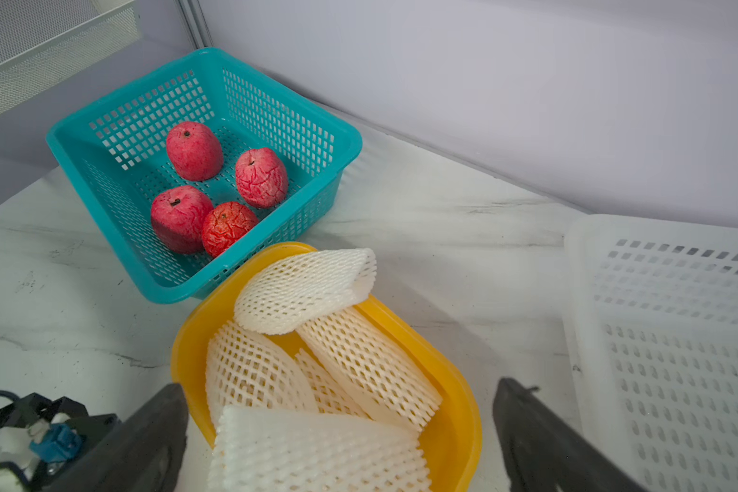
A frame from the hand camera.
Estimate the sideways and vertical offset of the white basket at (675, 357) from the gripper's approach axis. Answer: right by 31.9cm; down by 15.9cm
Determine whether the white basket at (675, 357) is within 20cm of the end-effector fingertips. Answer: nope
